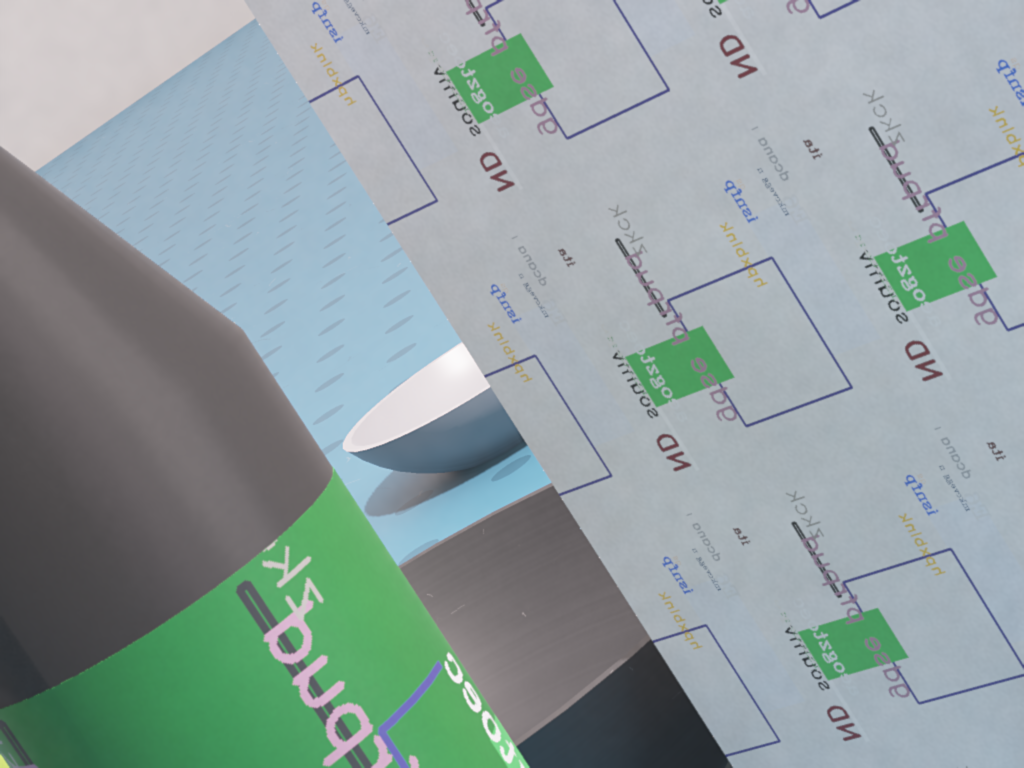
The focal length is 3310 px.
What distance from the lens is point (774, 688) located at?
21.01 inches

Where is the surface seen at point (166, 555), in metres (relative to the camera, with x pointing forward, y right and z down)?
(0.430, -0.045, 0.022)

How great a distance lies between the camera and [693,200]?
49.2cm

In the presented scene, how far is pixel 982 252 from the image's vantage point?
46.7 centimetres

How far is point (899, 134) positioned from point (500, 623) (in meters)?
0.255

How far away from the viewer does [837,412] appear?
1.631ft

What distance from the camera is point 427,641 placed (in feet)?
1.492

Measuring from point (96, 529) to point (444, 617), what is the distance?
0.280 meters

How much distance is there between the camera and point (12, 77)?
3885 millimetres

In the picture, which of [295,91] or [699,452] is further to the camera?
[295,91]

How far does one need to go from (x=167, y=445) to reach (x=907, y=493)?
0.124m

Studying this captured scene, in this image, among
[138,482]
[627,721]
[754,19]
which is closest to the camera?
[138,482]

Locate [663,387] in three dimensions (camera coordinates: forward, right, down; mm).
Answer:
(514, 24, 1)

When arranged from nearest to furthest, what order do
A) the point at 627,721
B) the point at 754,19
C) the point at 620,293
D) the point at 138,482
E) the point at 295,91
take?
1. the point at 138,482
2. the point at 754,19
3. the point at 620,293
4. the point at 627,721
5. the point at 295,91

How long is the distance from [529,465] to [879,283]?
48.2 cm

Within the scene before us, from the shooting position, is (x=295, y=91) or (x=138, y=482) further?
(x=295, y=91)

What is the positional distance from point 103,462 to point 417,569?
28.3 centimetres

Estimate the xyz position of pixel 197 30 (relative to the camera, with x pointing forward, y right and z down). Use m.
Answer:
(4.081, -0.388, -0.436)

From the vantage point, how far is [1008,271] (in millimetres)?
467

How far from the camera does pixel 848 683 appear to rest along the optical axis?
524 millimetres

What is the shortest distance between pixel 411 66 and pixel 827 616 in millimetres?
108

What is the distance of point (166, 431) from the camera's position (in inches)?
16.97
